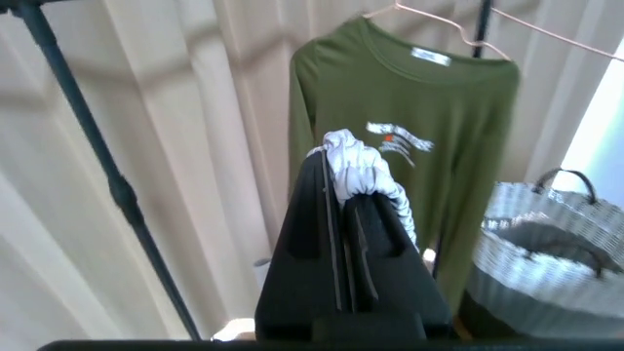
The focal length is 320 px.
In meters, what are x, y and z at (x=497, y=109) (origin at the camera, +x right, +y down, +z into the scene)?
(0.320, -0.111, 0.526)

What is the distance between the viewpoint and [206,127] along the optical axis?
26.13 inches

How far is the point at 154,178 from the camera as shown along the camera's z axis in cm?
75.1

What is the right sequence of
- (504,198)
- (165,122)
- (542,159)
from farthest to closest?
(542,159) → (504,198) → (165,122)

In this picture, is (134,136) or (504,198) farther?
(504,198)

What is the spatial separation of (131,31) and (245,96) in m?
0.250

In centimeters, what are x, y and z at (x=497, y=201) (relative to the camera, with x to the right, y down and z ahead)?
(62.7, 8.3, 102.9)

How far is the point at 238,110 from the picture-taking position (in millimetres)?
637

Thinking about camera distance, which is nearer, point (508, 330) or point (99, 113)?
point (99, 113)

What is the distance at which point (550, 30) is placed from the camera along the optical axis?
91.1 cm

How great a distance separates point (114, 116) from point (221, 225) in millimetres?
412

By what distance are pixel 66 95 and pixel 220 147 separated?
295 mm

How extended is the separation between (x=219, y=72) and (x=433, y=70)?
38.0 centimetres

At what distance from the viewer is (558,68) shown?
101.9 centimetres

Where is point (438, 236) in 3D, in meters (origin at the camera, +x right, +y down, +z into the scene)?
(0.313, 0.144, 0.749)

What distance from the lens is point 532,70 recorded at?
3.183ft

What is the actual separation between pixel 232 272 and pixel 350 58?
30.67 inches

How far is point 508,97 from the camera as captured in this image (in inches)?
20.07

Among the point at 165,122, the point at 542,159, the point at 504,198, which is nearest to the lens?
the point at 165,122

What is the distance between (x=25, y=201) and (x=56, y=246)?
13.6 cm

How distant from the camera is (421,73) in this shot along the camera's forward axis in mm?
551

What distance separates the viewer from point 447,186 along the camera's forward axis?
2.120 ft
